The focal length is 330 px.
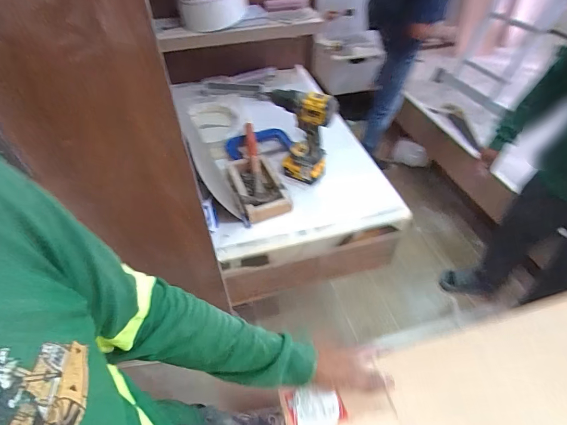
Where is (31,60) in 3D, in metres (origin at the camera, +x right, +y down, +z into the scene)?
(-0.290, -0.175, 0.377)

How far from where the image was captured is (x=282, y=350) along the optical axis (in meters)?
0.472

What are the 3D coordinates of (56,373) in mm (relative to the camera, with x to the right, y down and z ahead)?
(-141, 100, 203)

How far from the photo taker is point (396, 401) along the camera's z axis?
0.494 meters

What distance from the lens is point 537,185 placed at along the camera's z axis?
1.284 meters

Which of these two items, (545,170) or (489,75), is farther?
(489,75)

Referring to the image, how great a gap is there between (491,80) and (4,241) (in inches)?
112.93

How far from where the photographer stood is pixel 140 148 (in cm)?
48.1

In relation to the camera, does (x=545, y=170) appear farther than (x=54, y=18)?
Yes

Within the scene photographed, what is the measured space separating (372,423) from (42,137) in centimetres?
60.1

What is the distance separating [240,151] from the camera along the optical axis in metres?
1.010

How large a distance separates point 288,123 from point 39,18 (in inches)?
39.01

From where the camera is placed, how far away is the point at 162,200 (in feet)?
1.908

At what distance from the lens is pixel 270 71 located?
1305mm

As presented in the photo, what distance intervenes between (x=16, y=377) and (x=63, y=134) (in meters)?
0.352

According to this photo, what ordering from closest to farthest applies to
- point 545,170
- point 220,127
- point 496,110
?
point 220,127
point 545,170
point 496,110

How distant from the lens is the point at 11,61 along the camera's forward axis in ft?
1.220

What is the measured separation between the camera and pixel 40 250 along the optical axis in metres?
0.231

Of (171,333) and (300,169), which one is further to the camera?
(300,169)

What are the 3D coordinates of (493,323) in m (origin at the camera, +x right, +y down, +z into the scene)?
(0.366, 0.194, 0.572)

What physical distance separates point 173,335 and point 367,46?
2.166 m

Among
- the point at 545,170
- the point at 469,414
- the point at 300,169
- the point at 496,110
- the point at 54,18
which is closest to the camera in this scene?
the point at 54,18

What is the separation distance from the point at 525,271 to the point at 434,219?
0.644m
